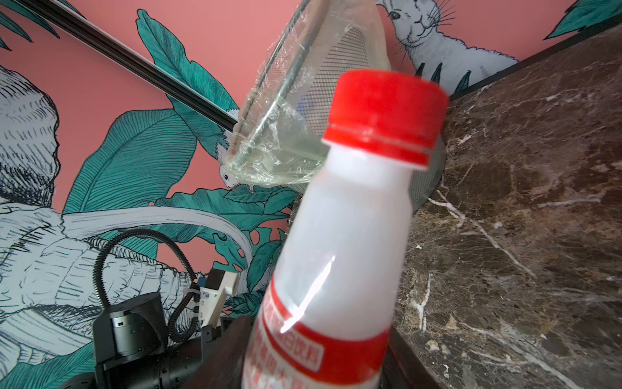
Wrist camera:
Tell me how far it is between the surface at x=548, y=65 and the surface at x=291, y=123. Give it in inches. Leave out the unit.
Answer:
14.2
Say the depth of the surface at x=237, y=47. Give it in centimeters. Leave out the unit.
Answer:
48.2
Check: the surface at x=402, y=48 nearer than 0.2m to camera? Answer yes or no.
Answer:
no
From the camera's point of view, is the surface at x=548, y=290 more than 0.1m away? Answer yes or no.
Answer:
yes
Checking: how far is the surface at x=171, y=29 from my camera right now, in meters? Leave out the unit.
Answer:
0.492
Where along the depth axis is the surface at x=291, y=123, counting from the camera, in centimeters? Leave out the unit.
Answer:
21.4
